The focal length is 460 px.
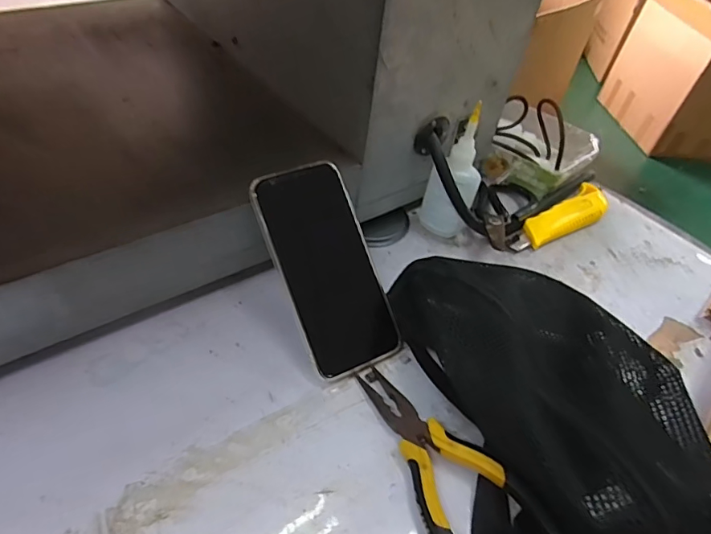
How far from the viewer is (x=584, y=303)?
1.222 ft

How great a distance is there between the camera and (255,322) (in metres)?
0.386

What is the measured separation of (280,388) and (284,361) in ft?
0.075

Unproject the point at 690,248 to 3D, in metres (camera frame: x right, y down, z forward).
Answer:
(0.362, -0.021, 0.529)

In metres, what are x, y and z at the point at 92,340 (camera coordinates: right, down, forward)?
(-0.210, 0.059, 0.357)

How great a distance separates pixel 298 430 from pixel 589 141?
1.651ft

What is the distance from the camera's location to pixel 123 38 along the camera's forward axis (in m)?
0.559

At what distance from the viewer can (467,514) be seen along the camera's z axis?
0.300 metres

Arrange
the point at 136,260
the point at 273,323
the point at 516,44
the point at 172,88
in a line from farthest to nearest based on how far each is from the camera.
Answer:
the point at 172,88, the point at 516,44, the point at 273,323, the point at 136,260

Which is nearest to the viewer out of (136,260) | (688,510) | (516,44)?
(688,510)

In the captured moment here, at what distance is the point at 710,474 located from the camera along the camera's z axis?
271mm

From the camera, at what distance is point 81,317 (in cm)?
32.5

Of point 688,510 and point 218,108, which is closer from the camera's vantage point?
point 688,510

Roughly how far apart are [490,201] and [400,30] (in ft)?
0.767

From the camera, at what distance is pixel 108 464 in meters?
0.295

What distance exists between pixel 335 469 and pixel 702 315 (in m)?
0.367

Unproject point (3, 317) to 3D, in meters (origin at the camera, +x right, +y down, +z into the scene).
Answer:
(-0.230, 0.033, 0.288)

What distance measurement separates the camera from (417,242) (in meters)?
0.481

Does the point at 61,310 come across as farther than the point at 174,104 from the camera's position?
No

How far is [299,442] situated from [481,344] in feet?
0.466

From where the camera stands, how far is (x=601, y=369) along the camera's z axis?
1.052 ft

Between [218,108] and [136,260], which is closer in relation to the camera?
[136,260]

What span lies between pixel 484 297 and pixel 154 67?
44.9cm
